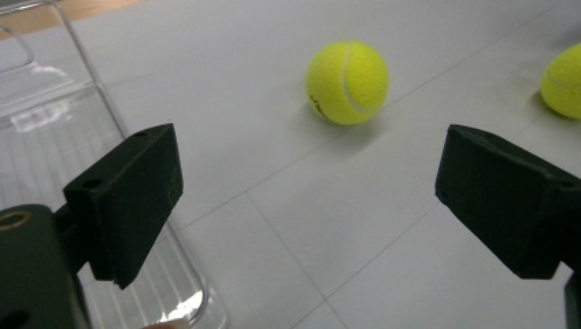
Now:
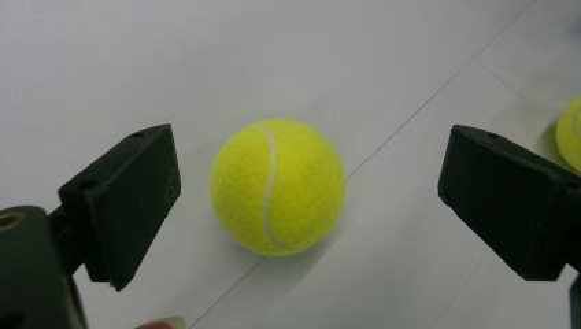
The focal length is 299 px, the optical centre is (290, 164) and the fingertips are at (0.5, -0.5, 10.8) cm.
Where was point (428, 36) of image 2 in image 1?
[442, 39]
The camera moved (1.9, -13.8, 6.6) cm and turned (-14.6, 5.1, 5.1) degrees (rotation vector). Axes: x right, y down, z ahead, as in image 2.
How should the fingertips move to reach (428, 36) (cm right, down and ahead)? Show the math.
Match in image 1: (442, 39)
Lens distortion: small
Without the rotation = (442, 39) rotated by (14.6, -5.1, -5.1) degrees = (415, -70)
Shift in y = -70 - 36 = -106 px
Pixels from centre = -70 - 164 = -234 px
Depth = (focal length * move down - pixels from centre * move ahead) / shift = (299 * (-13.8) - (-234) * 6.6) / (-106) = (-4126.2 - (-1544.4)) / (-106) = -2581.8 / (-106) = 24.4 cm
Right of the camera ~ 11.4 cm
Down from the camera ~ -10.6 cm
From the fingertips = (right, down, depth) - fingertips = (11.4, -10.6, 24.4) - (0.5, -0.5, 10.8) = (10.9, -10.1, 13.6) cm
Would closing now pinch that exact spot? no
